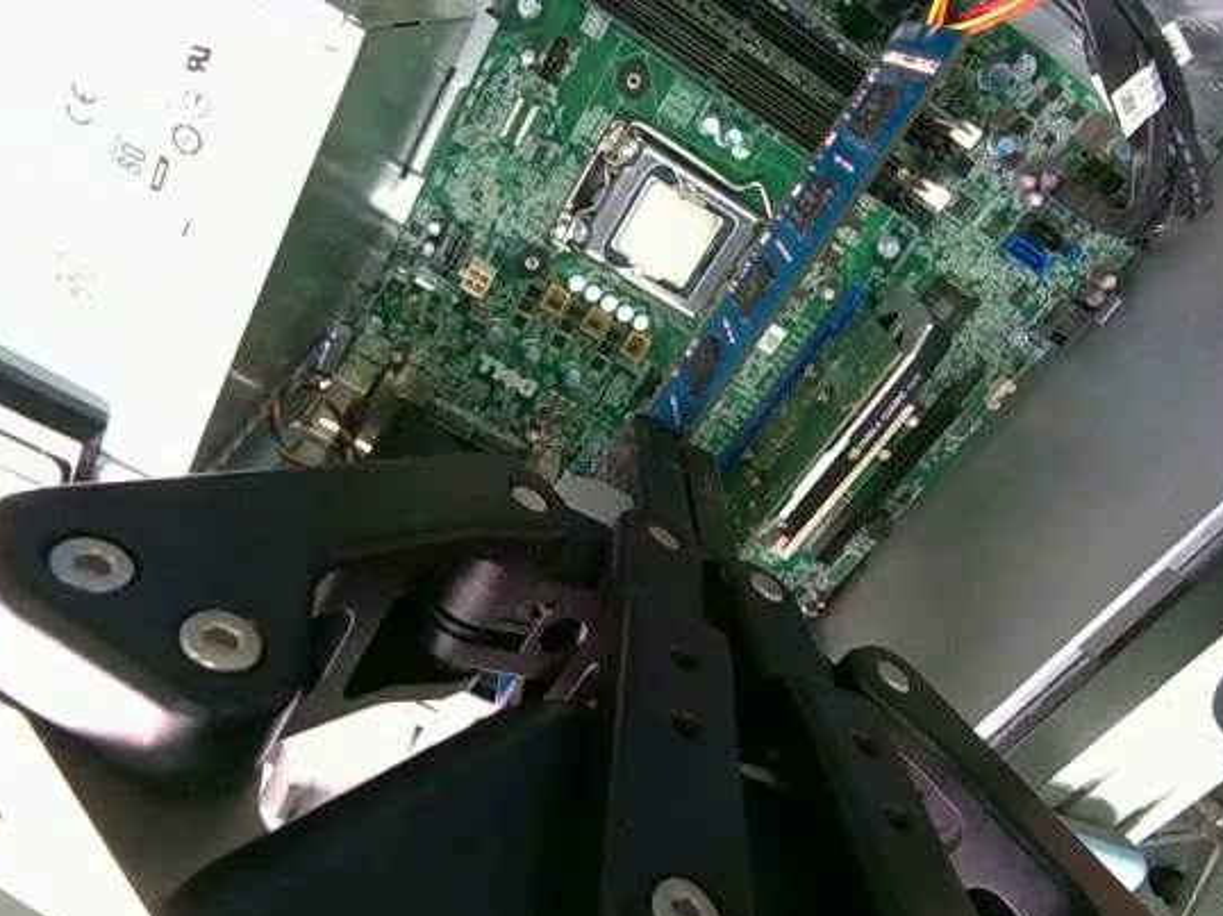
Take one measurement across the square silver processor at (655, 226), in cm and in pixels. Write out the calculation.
Real span: about 4.9 cm
Opposite edges: (627, 279), (693, 159)
Apparent span = sqrt((693 - 627)^2 + (279 - 159)^2) = 137 px
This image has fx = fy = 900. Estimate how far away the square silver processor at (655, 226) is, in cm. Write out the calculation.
Depth = focal length * real span / apparent span = 900 * 4.9 / 137 = 32.2 cm
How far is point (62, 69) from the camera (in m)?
0.193
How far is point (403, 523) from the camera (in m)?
0.100
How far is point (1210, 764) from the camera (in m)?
0.492
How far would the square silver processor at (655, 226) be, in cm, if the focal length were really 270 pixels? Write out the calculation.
Depth = focal length * real span / apparent span = 270 * 4.9 / 137 = 9.7 cm
